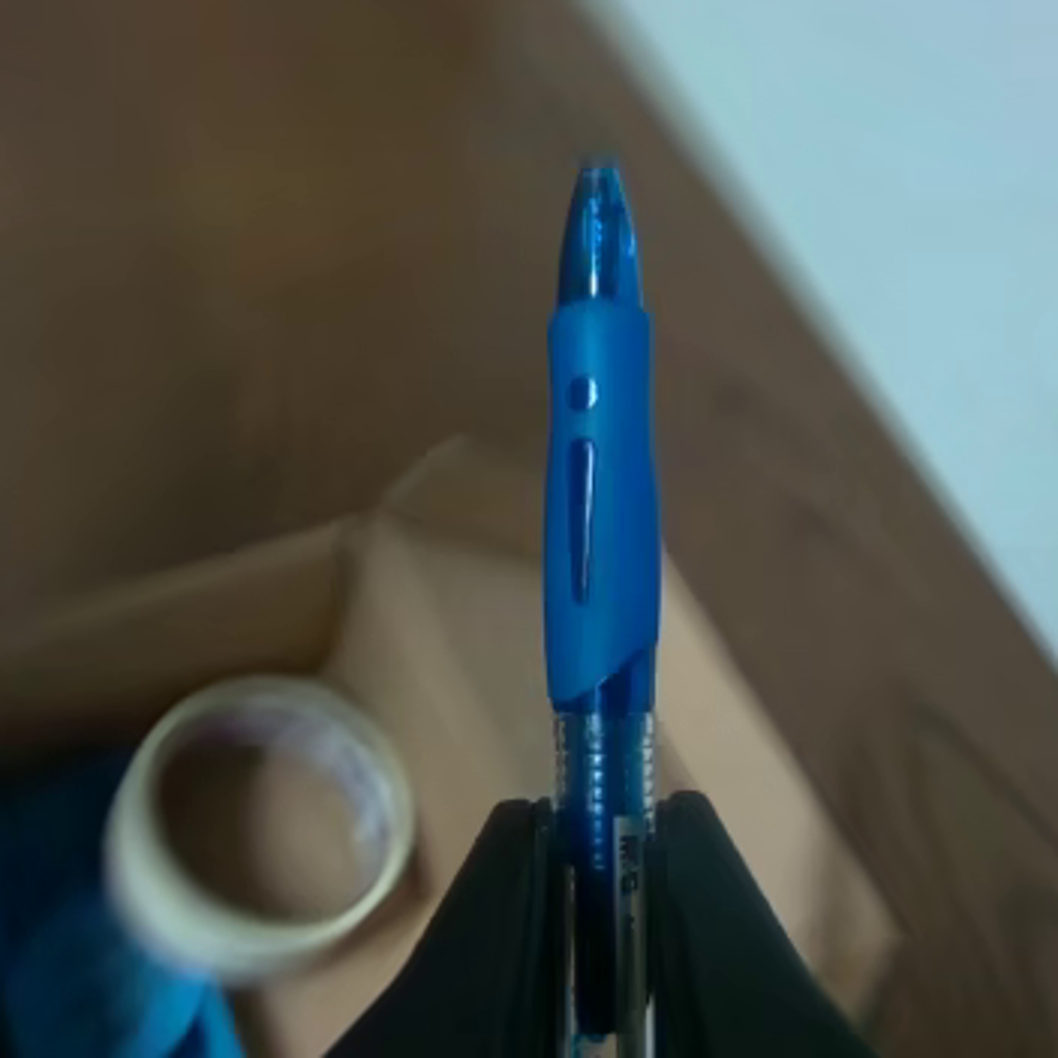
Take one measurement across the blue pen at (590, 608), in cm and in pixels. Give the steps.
Physical size ≈ 1.0 cm
Edge pixels: (545, 608), (656, 608)
Size in the image = 656 − 545 = 111 px
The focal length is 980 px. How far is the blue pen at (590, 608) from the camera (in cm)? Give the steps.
Depth = focal length × physical size ÷ size in the image = 980 × 1.0 ÷ 111 = 8.8 cm
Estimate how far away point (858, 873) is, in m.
0.383
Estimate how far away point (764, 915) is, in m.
0.071
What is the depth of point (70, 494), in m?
0.392
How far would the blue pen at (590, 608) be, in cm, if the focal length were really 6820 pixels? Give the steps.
Depth = focal length × physical size ÷ size in the image = 6820 × 1.0 ÷ 111 = 61.4 cm
